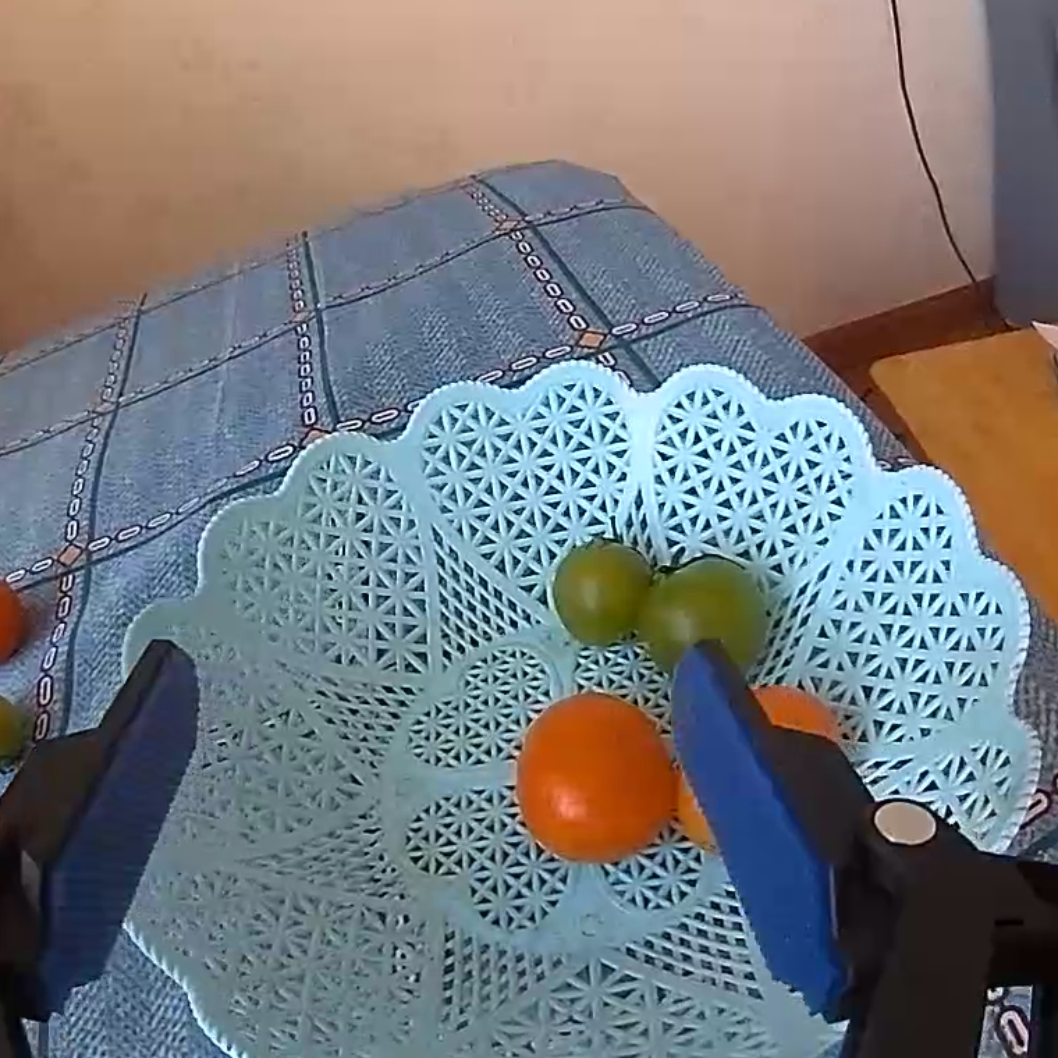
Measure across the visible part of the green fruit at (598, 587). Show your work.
Actual size ≈ 2.9 cm
Endpoints: (581, 640), (613, 541)
Apparent size = √((613 − 581)² + (640 − 541)²) = 104 px
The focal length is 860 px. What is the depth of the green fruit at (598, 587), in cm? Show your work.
Depth = focal length × actual size / apparent size = 860 × 2.9 / 104 = 24.0 cm
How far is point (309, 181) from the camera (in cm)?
116.4
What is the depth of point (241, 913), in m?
0.17
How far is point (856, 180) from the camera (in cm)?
124.0
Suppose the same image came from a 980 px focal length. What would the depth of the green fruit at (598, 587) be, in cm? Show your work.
Depth = focal length × actual size / apparent size = 980 × 2.9 / 104 = 27.3 cm
